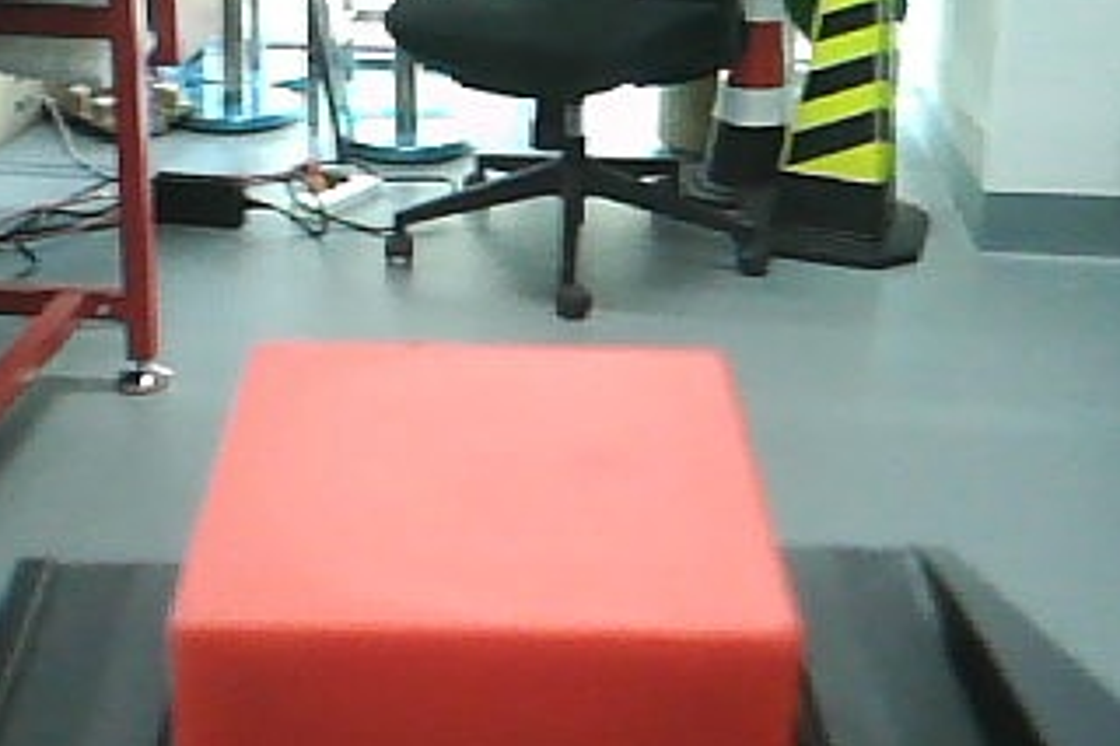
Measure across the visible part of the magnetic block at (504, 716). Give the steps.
Actual size ≈ 3.0 cm
Endpoints: (175, 711), (791, 721)
Apparent size = √((791 − 175)² + (721 − 711)²) = 616 px
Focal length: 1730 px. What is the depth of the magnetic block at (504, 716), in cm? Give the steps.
Depth = focal length × actual size / apparent size = 1730 × 3.0 / 616 = 8.4 cm
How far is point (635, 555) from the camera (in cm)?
9.0
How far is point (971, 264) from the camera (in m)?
2.90
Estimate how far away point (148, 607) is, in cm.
11.3
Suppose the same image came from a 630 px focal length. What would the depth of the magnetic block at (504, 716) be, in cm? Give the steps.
Depth = focal length × actual size / apparent size = 630 × 3.0 / 616 = 3.1 cm
